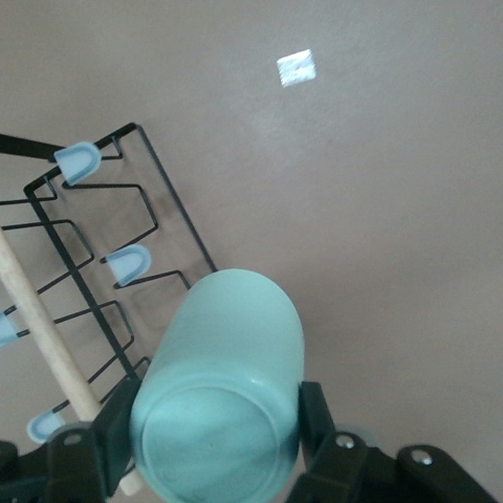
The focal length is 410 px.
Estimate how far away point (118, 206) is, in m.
0.393
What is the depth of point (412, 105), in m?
0.351
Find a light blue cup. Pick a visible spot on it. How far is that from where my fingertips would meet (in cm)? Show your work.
Where the fingertips would meet: at (223, 400), depth ≈ 16.4 cm
Light blue cup: at (216, 411), depth ≈ 12.3 cm
Ahead = object depth - fingertip depth = 12.3 - 16.4 = -4.1 cm
Right of the fingertips ≈ 0.1 cm
Down from the fingertips ≈ -1.2 cm
Straight-line distance = sqrt(ahead^2 + right^2 + down^2) = sqrt((-4.1)^2 + 0.1^2 + (-1.2)^2) = 4.3 cm
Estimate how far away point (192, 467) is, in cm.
12.7
